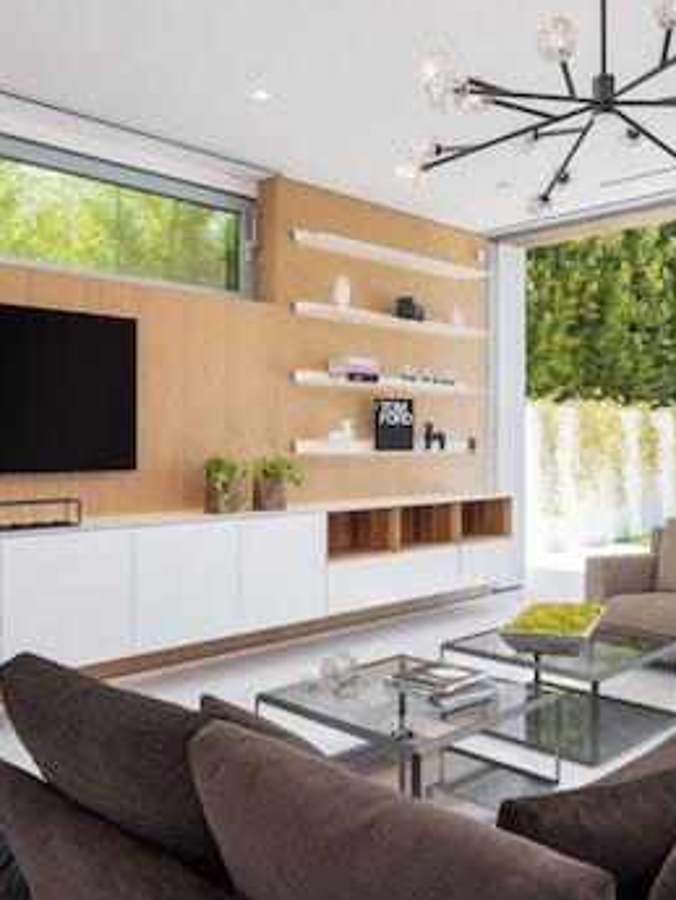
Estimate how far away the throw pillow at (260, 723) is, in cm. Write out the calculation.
Edge pixels: (198, 703), (323, 753)
Actual size ≈ 24.4 cm
Size in pixels = √((323 − 198)² + (753 − 703)²) = 135 px
Focal length ≈ 860 px
Depth = focal length × actual size ÷ size in pixels = 860 × 24.4 ÷ 135 = 155.4 cm
